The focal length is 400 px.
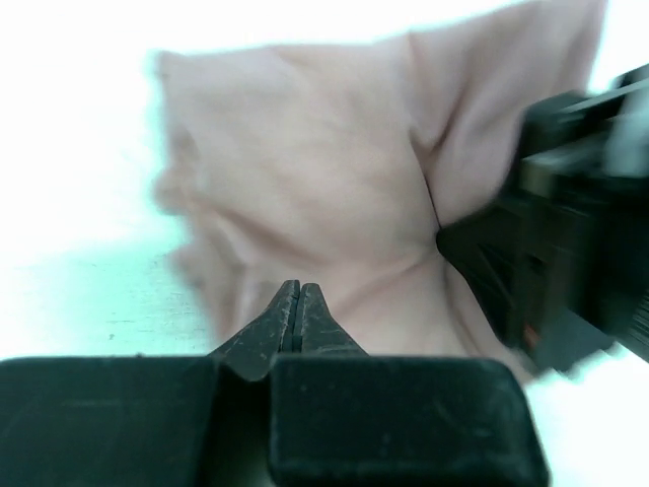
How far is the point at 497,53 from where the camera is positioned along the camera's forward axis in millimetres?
213

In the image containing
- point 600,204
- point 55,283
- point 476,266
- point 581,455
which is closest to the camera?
point 600,204

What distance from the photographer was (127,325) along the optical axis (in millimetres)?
221

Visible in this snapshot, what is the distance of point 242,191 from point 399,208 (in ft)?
0.294

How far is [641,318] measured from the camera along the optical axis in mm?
111

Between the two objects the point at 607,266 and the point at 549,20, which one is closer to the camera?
the point at 607,266

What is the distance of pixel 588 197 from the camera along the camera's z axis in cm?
10.6

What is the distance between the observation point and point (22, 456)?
30 millimetres

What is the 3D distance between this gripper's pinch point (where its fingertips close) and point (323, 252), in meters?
0.079

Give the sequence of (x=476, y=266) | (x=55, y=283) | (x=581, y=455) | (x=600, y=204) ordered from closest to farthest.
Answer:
1. (x=600, y=204)
2. (x=476, y=266)
3. (x=55, y=283)
4. (x=581, y=455)

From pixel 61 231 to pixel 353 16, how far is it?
209 millimetres

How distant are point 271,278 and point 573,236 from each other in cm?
15.1

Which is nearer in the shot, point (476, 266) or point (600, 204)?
point (600, 204)

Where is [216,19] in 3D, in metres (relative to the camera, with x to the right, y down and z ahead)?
(-0.058, -0.131, 0.227)

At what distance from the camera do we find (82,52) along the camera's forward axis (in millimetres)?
217

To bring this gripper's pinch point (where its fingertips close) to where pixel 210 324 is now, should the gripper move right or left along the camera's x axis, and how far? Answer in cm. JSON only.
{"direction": "left", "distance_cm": 5.6}

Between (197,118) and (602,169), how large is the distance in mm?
191

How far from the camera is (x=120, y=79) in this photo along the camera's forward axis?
0.220m

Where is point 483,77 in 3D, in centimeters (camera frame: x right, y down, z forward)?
(9.1, -9.2, 21.5)

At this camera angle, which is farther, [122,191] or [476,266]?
[122,191]

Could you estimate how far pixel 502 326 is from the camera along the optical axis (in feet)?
0.576

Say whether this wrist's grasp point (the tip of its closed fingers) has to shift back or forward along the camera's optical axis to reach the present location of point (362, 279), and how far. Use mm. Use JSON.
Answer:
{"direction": "forward", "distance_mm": 81}

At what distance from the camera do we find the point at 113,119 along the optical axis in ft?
0.720

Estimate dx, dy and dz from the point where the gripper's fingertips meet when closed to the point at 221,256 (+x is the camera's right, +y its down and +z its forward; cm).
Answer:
(-4.8, -1.2, 7.2)

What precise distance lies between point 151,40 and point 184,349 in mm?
176

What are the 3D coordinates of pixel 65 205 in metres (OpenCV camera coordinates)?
(-0.138, -0.023, 0.216)

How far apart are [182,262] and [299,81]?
123 mm
